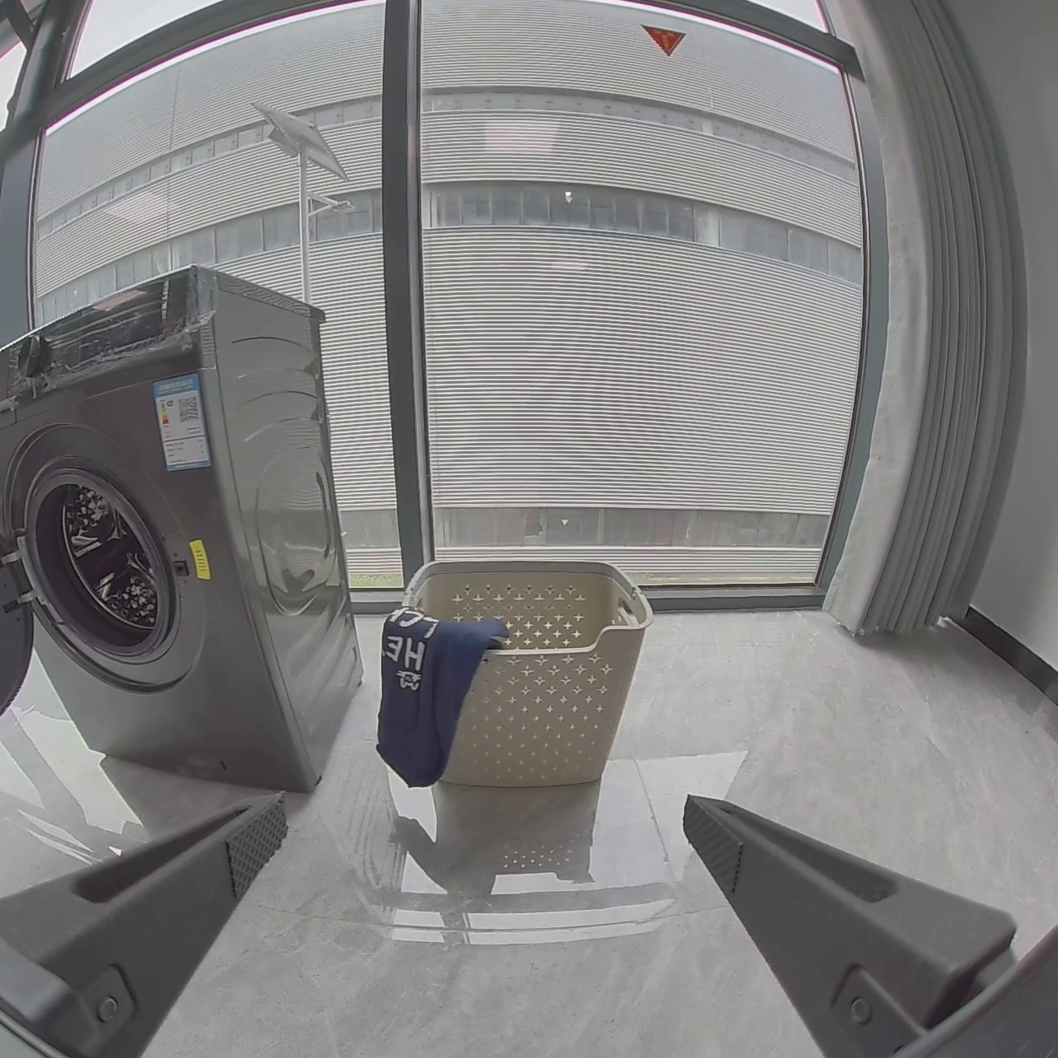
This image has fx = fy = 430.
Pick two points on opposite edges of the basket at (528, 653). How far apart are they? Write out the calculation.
True size: about 41.3 cm
Endpoints: (528, 561), (528, 785)
Size in the image = 785 - 561 = 224 px
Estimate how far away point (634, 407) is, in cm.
113.1
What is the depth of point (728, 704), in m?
0.908
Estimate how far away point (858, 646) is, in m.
1.074
